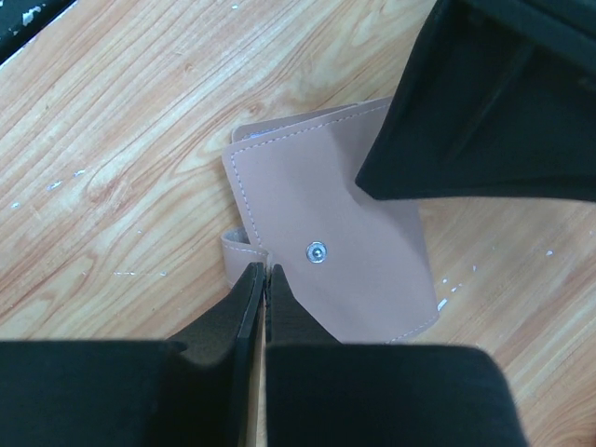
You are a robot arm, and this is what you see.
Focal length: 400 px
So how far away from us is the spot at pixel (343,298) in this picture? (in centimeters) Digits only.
17.1
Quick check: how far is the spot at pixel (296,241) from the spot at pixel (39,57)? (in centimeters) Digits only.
12.2
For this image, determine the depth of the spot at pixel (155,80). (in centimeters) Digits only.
15.9
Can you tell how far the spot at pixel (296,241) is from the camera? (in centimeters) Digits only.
16.4
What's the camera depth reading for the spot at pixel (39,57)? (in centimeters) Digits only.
14.6
